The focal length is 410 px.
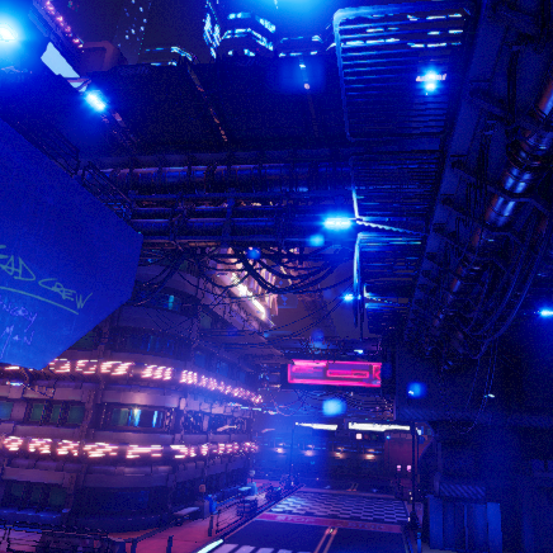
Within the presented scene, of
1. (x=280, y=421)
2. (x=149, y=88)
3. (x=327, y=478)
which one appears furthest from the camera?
(x=280, y=421)

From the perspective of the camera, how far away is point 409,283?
16.9 m

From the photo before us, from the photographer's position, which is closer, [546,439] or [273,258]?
[273,258]

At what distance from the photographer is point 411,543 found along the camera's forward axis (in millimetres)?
22307

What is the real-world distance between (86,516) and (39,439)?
5.30 meters

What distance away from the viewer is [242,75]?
1662cm

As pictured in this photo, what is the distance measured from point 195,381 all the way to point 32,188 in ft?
58.4

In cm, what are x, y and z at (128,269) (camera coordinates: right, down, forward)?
(-573, -18, 1701)

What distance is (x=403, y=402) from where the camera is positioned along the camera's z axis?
24488 mm

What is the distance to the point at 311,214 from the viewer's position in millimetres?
19311

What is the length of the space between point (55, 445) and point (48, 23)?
58.9 meters

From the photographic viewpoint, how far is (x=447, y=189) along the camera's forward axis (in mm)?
9963

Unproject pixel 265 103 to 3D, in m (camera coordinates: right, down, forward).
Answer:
(-0.31, -7.11, 17.79)

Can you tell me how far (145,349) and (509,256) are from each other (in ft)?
74.5

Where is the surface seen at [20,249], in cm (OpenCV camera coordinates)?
(-701, -67, 1235)

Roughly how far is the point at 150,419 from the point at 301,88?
68.4ft

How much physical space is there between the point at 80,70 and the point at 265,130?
58.2m

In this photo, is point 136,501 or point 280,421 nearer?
point 136,501

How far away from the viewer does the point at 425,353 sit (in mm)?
24223

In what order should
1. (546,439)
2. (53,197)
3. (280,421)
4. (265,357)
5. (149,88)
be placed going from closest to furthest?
(53,197), (149,88), (546,439), (265,357), (280,421)

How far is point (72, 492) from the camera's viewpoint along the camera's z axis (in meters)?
23.2

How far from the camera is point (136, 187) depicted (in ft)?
70.1

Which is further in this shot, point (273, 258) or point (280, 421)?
point (280, 421)
